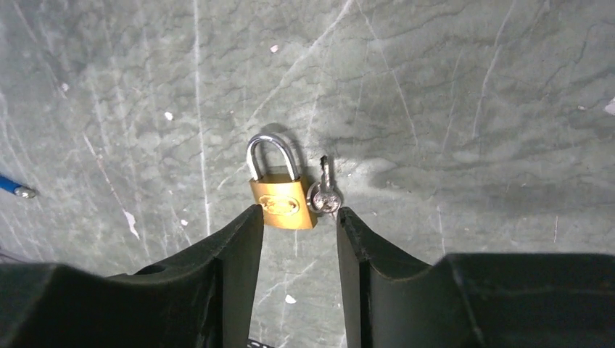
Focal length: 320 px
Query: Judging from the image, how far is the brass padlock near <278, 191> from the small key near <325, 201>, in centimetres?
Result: 2.7 centimetres.
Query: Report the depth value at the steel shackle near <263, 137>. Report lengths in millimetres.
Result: 172 millimetres.
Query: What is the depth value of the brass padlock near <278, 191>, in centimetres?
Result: 17.8 centimetres.
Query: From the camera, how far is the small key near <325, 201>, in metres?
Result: 0.177 metres.
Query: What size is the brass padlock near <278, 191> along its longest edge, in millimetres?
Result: 59 millimetres.
